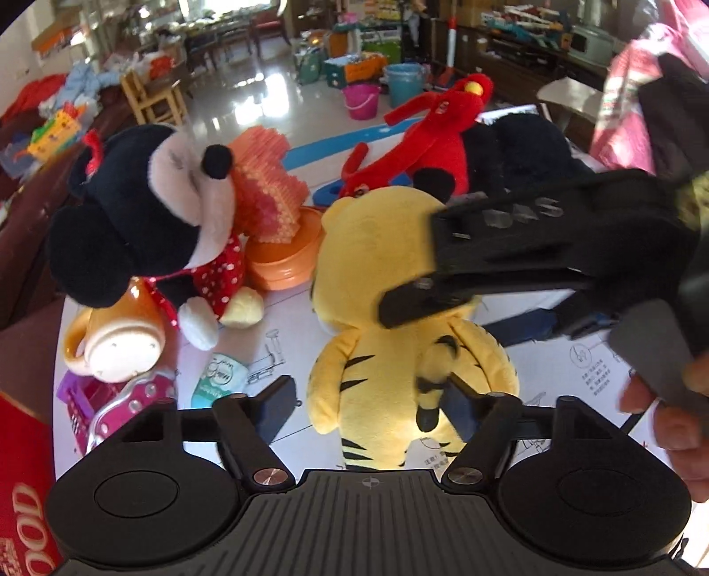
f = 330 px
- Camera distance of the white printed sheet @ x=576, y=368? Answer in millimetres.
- I'd estimate 214 mm.
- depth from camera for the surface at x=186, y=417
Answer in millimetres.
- Close to 84 mm.
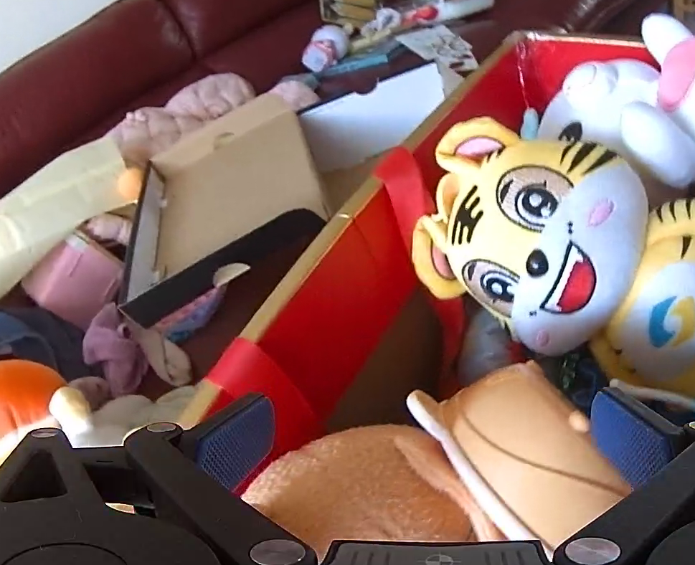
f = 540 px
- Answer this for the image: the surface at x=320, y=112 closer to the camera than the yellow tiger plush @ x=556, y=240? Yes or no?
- No
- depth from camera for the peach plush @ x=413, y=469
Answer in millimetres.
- It's 179 mm away.
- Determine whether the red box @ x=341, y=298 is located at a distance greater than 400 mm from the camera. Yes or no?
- No
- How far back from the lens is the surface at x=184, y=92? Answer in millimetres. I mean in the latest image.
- It's roughly 1178 mm from the lens.
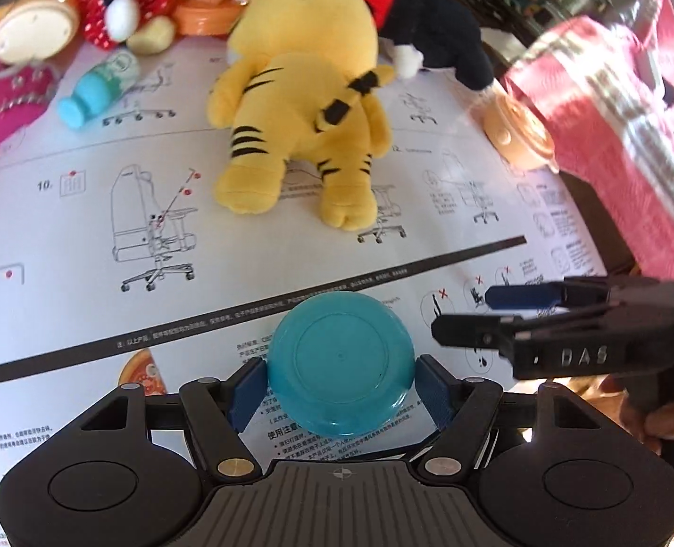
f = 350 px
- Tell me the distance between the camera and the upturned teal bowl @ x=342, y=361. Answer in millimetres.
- The depth is 136 mm.
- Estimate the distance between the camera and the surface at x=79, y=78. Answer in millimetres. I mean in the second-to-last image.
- 1120 mm from the camera.
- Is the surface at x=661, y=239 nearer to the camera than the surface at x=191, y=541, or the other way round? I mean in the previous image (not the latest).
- The surface at x=191, y=541.
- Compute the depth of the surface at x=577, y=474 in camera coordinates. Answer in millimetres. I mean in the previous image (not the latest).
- Somewhere near 153 mm.
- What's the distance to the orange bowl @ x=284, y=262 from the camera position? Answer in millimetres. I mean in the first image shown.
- The depth is 250 mm.
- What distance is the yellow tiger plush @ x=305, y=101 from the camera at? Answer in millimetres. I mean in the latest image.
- That's 182 mm.
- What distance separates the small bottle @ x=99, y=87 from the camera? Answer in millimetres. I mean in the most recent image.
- It's 160 mm away.
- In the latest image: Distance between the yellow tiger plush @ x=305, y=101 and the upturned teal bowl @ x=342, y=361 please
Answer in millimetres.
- I'd say 141 mm.
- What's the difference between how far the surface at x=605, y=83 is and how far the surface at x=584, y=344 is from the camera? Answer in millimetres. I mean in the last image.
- 209 mm, approximately.
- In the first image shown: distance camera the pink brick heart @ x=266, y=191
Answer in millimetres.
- That's 211 mm.
